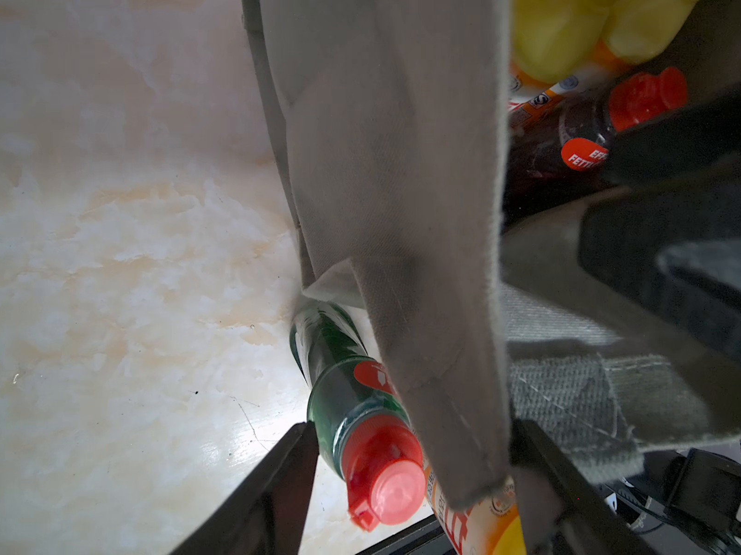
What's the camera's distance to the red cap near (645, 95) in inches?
6.5

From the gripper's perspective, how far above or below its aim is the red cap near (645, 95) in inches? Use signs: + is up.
+3.5

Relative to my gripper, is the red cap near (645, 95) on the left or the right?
right

